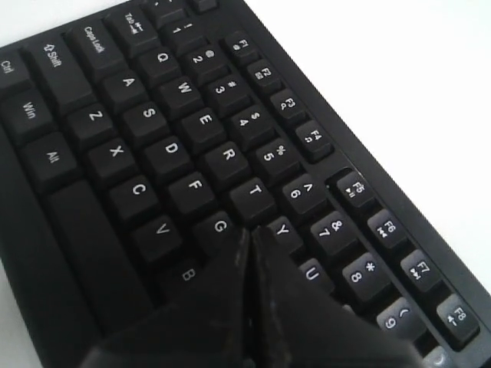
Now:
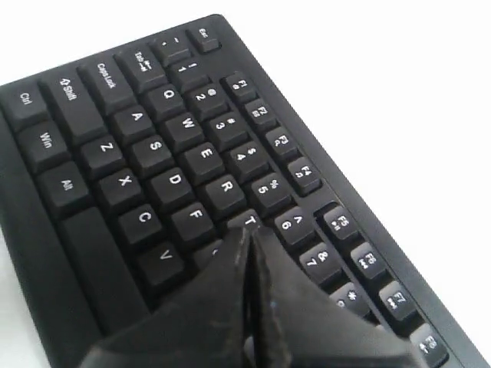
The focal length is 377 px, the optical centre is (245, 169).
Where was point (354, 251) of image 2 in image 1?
[371, 219]
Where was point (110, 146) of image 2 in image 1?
[99, 114]
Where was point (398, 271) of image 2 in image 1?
[420, 239]
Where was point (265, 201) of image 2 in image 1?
[271, 168]
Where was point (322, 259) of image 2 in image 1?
[336, 229]
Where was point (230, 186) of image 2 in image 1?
[232, 154]
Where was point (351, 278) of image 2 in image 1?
[368, 248]
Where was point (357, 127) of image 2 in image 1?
[370, 90]
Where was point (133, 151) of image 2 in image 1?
[124, 119]
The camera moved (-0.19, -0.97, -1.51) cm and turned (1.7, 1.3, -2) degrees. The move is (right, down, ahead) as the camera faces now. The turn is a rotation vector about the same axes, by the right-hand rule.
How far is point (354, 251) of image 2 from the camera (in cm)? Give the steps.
Same point in image 1: (371, 219)
Lens distortion: small
With the camera's turn undone = (371, 219) rotated by (-1.7, -1.3, 2) degrees = (360, 234)
Disparity in y = 234 - 251 = -17 px
Pixels from centre = 234 - 169 = 65 px
Depth = (focal length · move down - pixels from centre · move ahead) / disparity = (377 · (-0.97) - 65 · (-1.51)) / (-17) = (-365.69 - (-98.15)) / (-17) = -267.54 / (-17) = 15.7 cm
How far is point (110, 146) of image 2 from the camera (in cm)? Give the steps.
Same point in image 1: (99, 114)
Lens distortion: small
With the camera's turn undone = (99, 114) rotated by (-1.7, -1.3, 2) degrees = (92, 120)
Disparity in y = 120 - 146 = -26 px
Pixels from centre = 120 - 169 = -49 px
Depth = (focal length · move down - pixels from centre · move ahead) / disparity = (377 · (-0.97) - (-49) · (-1.51)) / (-26) = (-365.69 - 73.99) / (-26) = -439.68 / (-26) = 16.9 cm
